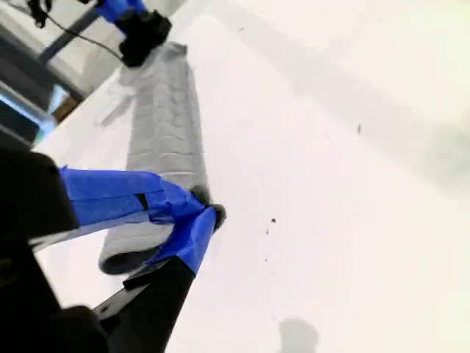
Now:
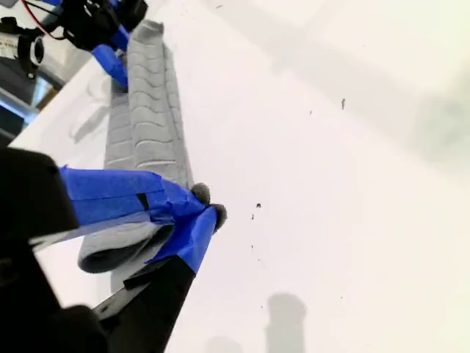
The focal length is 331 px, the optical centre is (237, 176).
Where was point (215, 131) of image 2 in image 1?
[232, 143]
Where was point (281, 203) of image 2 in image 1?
[295, 220]
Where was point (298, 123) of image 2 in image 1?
[314, 143]
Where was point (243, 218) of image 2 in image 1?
[258, 231]
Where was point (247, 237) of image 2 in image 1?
[261, 251]
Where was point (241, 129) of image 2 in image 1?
[258, 143]
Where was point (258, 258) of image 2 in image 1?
[271, 272]
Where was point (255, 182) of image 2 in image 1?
[270, 197]
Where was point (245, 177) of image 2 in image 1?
[260, 191]
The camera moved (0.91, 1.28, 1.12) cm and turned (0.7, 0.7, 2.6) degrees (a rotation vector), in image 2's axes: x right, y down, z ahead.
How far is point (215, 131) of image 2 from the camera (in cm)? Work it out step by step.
In image 1: (232, 143)
Lens distortion: small
Without the rotation = (232, 143) rotated by (-0.7, -0.7, -2.6) degrees = (227, 147)
Parallax in y = 147 - 131 = 16 px
Pixels from centre = 147 - 176 = -29 px
Depth = (focal length · move down - pixels from centre · move ahead) / parallax = (331 · 1.28 - (-29) · 1.12) / 16 = (423.68 - (-32.48)) / 16 = 456.16 / 16 = 28.5 cm
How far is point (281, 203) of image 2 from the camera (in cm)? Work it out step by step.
In image 1: (295, 220)
Lens distortion: small
Without the rotation = (295, 220) rotated by (-0.7, -0.7, -2.6) degrees = (293, 221)
Parallax in y = 221 - 203 = 18 px
Pixels from centre = 221 - 176 = 45 px
Depth = (focal length · move down - pixels from centre · move ahead) / parallax = (331 · 1.28 - 45 · 1.12) / 18 = (423.68 - 50.4) / 18 = 373.28 / 18 = 20.7 cm
